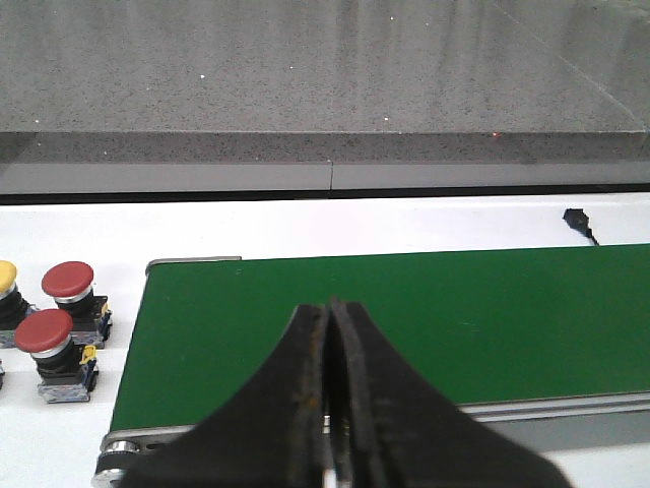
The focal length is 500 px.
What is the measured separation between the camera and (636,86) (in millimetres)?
699

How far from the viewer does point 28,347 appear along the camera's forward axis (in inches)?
13.58

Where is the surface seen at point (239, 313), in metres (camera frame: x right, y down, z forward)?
(-0.067, 0.071, 0.386)

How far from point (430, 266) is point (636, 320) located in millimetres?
163

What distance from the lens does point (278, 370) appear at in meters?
0.08

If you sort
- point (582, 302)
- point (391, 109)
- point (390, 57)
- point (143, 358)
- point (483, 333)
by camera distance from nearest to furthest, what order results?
point (143, 358)
point (483, 333)
point (582, 302)
point (391, 109)
point (390, 57)

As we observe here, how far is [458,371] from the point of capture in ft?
1.16

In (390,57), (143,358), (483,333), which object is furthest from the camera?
(390,57)

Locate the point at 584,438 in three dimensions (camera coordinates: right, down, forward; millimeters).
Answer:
(199, 167, 388)

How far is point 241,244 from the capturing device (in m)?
0.55

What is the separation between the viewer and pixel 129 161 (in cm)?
56.7

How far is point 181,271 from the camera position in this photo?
416mm

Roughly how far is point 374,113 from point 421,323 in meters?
0.30

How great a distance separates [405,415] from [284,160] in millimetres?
526

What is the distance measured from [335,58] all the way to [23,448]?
594mm

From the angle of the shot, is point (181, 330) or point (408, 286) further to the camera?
point (408, 286)

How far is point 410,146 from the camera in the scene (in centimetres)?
58.6

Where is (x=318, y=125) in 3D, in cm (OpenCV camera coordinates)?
(-0.9, -11.0, 57.1)

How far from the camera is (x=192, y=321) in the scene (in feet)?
1.24

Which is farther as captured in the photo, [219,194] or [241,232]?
[219,194]

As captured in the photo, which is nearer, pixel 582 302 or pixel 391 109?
pixel 582 302

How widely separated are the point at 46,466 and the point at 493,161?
0.54 m

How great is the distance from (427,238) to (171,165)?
1.006 ft
